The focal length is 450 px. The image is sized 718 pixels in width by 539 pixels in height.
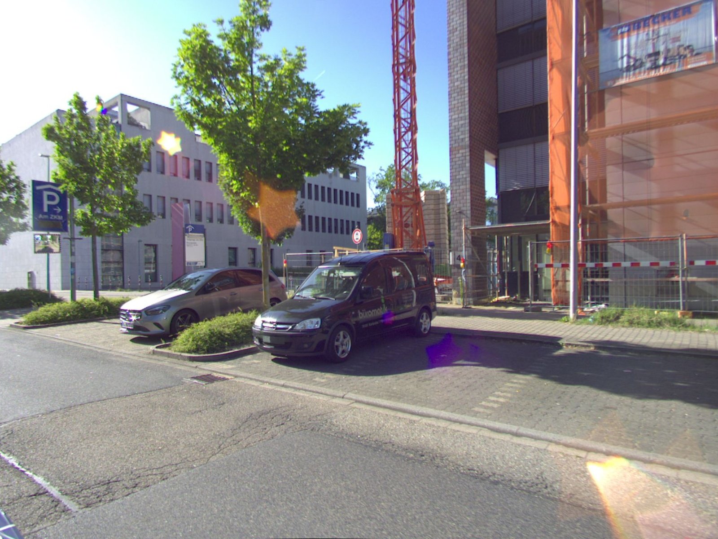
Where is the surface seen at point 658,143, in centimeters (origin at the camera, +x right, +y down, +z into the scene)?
(814, -334, 1294)

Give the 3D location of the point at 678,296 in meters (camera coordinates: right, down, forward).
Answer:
(8.51, 0.71, 12.72)

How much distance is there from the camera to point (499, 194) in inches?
725

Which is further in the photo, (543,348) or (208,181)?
(208,181)

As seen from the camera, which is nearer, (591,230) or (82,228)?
(82,228)

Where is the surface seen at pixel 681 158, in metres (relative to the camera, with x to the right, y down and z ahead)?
(8.56, -2.88, 12.66)

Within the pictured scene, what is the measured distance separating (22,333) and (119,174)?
18.1 feet

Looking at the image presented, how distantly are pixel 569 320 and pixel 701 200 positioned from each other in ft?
17.8

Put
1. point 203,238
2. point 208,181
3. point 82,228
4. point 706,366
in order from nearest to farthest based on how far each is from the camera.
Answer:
point 706,366, point 82,228, point 203,238, point 208,181

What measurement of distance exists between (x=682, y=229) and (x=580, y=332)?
5938mm

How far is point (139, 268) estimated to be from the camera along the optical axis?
42.7 meters

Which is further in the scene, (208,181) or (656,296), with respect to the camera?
(208,181)

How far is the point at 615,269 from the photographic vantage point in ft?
44.5

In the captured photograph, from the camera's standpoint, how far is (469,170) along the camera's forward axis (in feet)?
52.6

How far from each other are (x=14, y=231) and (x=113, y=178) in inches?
538

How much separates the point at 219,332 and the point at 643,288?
1164 centimetres

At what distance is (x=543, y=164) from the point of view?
57.3ft

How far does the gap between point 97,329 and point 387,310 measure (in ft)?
28.8

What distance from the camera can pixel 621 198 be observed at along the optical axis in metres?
13.4

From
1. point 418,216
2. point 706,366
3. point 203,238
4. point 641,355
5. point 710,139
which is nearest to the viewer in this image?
point 706,366

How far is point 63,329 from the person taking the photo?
39.3 ft

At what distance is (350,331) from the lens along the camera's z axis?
23.9 feet

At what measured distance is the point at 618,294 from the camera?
13.5 metres
